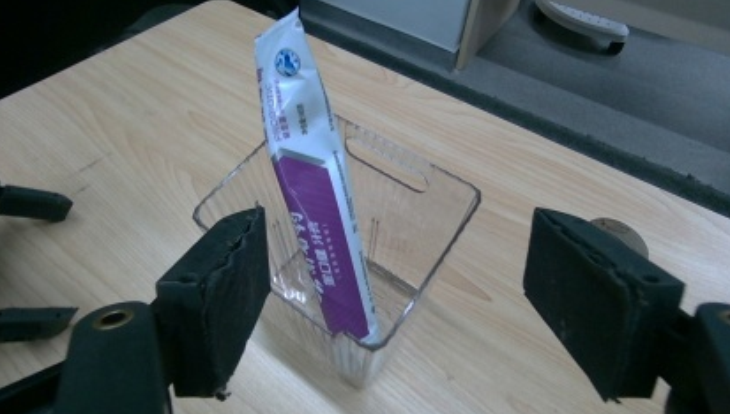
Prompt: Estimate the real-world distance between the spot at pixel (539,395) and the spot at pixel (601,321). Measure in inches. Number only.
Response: 8.0

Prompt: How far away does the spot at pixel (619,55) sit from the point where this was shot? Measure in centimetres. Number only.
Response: 152.6

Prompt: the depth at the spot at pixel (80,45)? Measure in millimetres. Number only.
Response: 1292

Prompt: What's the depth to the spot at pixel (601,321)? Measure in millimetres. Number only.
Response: 71

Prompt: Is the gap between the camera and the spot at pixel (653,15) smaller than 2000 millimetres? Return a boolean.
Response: true

